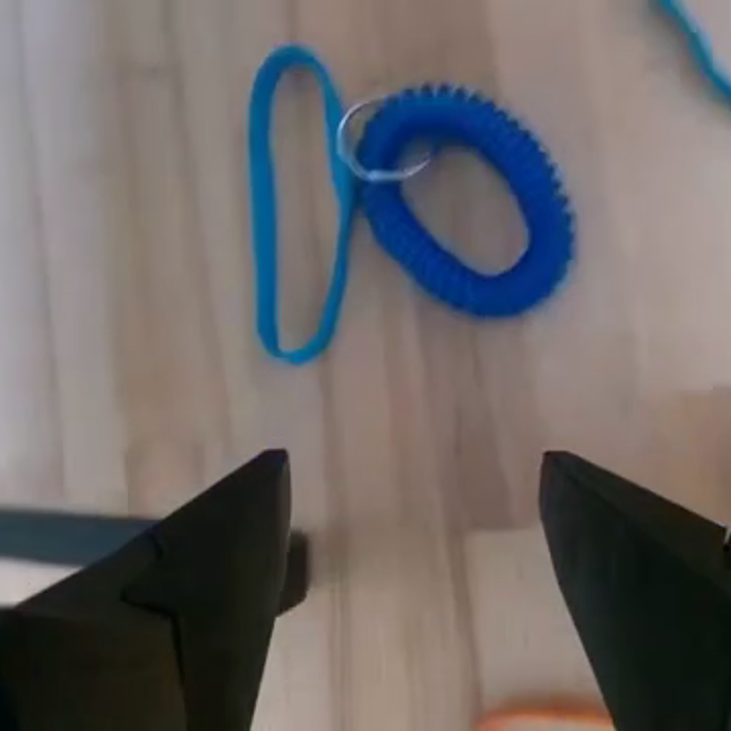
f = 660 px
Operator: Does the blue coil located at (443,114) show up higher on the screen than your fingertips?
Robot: Yes.
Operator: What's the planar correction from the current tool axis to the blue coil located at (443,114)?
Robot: It's 0.9 cm to the right and 5.9 cm up.
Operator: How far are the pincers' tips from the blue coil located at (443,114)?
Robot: 8.8 cm away.
